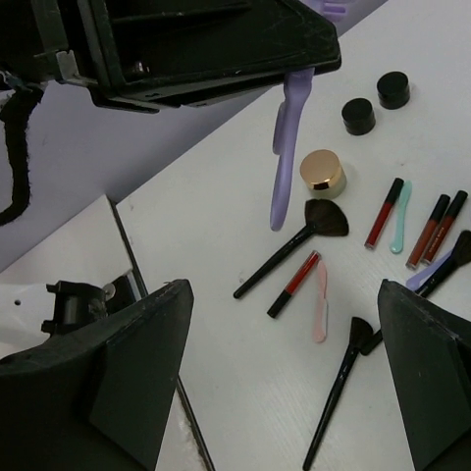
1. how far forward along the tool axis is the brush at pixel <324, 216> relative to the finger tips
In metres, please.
0.284
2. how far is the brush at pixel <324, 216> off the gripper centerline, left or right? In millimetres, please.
right: 54
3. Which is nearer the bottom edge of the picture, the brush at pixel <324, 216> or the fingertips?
the fingertips
